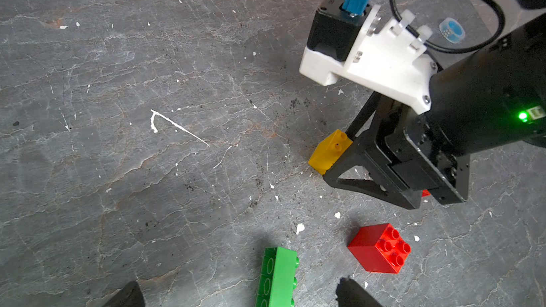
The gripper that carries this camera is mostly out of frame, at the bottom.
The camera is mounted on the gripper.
The wider red studded brick at (378,248) — left of the gripper or not?
no
Exercise: find the lateral displacement from the fingertips to the long green lego brick at (274,302).
1.0 in to the right
Would the gripper still be short of the long green lego brick at (274,302) after advancing 3 in in the direction it points?
no
camera view, up or down, to get the fingers pointed at the long green lego brick at (274,302)
down
